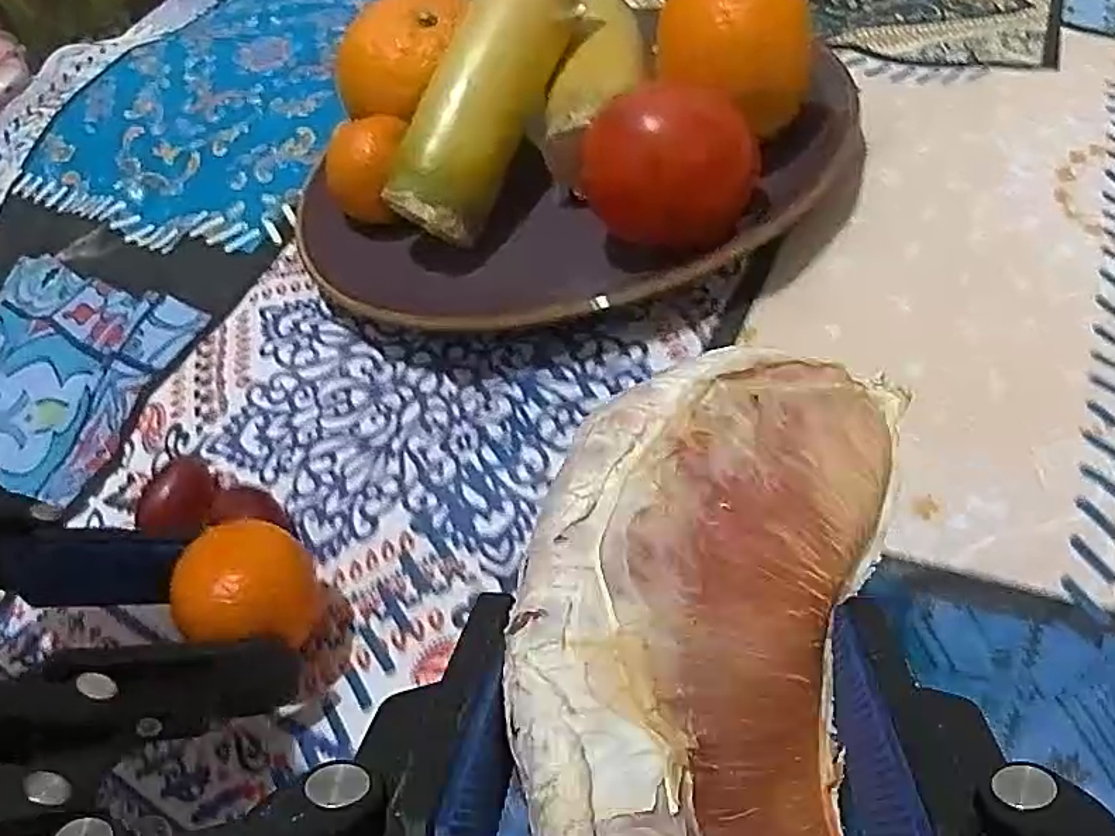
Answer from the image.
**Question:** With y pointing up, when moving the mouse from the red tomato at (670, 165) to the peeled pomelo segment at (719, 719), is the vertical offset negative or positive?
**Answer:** Negative.

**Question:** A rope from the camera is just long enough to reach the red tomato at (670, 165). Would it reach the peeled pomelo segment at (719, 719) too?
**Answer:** Yes.

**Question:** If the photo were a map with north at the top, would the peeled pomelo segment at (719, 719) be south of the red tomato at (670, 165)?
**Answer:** Yes.

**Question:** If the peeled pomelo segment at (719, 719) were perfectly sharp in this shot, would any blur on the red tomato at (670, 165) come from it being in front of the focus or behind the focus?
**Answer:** Behind the focus.

